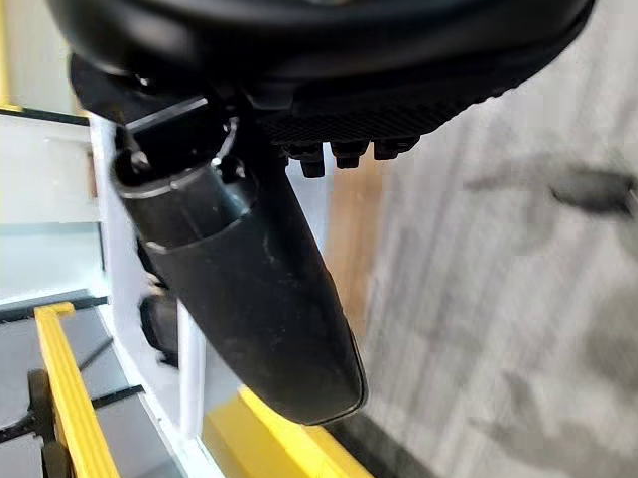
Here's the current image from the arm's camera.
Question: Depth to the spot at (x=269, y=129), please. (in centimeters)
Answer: 6.9 centimeters

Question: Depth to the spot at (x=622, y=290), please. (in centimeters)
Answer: 47.5 centimeters

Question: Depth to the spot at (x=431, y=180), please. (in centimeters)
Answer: 69.1 centimeters

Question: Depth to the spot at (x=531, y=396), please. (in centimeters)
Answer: 55.9 centimeters

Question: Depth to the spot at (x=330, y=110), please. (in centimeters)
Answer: 6.2 centimeters

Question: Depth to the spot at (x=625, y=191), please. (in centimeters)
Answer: 46.9 centimeters

